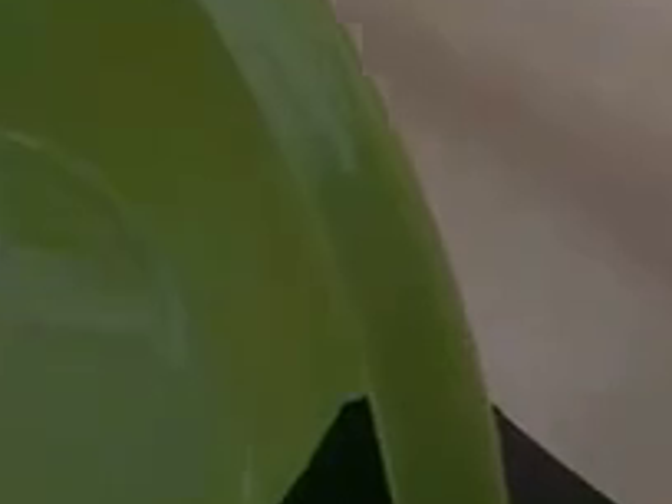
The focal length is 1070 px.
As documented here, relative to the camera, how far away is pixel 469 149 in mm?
323

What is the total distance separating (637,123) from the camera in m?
0.295

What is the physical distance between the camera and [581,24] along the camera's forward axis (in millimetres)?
311

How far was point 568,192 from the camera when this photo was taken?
0.303 meters

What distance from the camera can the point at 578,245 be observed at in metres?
0.297

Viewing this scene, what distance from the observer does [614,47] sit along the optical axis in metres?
0.303

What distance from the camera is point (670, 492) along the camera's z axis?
270mm

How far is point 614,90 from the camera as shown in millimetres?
301
